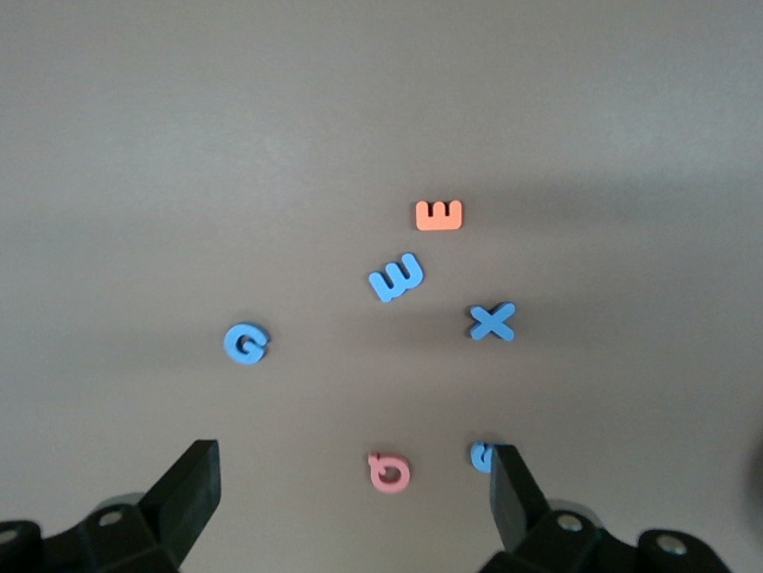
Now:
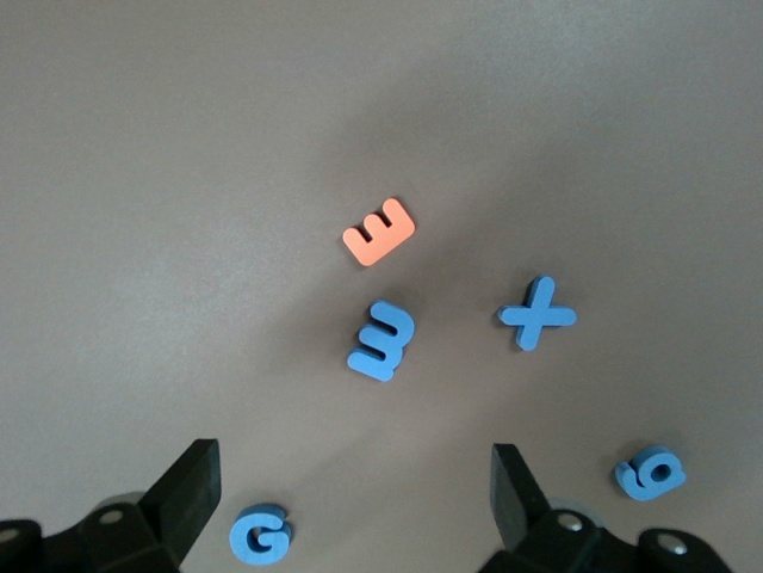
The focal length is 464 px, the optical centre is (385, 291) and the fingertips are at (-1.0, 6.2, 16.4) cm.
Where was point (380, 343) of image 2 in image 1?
[395, 277]
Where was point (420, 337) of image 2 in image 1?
[419, 289]
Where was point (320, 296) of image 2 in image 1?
[379, 228]
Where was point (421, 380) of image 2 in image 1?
[403, 316]
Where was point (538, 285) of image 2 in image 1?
[504, 306]
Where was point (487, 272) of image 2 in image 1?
[480, 280]
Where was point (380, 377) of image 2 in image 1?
[382, 298]
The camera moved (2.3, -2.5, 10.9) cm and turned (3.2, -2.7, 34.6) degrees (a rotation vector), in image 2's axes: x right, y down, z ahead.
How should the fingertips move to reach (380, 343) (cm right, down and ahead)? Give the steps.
Same point in image 1: (395, 277)
Lens distortion: small
With the camera's turn undone = (395, 277) rotated by (-3.2, 2.7, -34.6) degrees = (413, 292)
Shift in y = 292 - 343 = -51 px
Pixels from centre = 292 - 291 = 1 px
Depth = (focal length * move down - pixels from centre * move ahead) / shift = (464 * (-2.5) - 1 * 10.9) / (-51) = (-1160 - 10.9) / (-51) = -1170.9 / (-51) = 23.0 cm
Right of the camera = (x - centre x) * depth / focal length = (380 - 385) * 23.0 / 464 = -0.2 cm
Down from the camera = (y - centre y) * depth / focal length = (343 - 291) * 23.0 / 464 = 2.6 cm
From the fingertips = (right, down, depth) - fingertips = (-0.2, 2.6, 23.0) - (-1.0, 6.2, 16.4) = (0.8, -3.6, 6.6) cm
If I closed now, would that point be between the fingertips? no
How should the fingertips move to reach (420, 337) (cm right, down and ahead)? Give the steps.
Same point in image 1: (419, 289)
Lens distortion: small
With the camera's turn undone = (419, 289) rotated by (-3.2, 2.7, -34.6) degrees = (440, 288)
Shift in y = 288 - 337 = -49 px
Pixels from centre = 288 - 291 = -3 px
Depth = (focal length * move down - pixels from centre * move ahead) / shift = (464 * (-2.5) - (-3) * 10.9) / (-49) = (-1160 - (-32.7)) / (-49) = -1127.3 / (-49) = 23.0 cm
Right of the camera = (x - centre x) * depth / focal length = (420 - 385) * 23.0 / 464 = 1.7 cm
Down from the camera = (y - centre y) * depth / focal length = (337 - 291) * 23.0 / 464 = 2.3 cm
From the fingertips = (right, down, depth) - fingertips = (1.7, 2.3, 23.0) - (-1.0, 6.2, 16.4) = (2.7, -3.9, 6.6) cm
If I closed now, would that point be between the fingertips? no
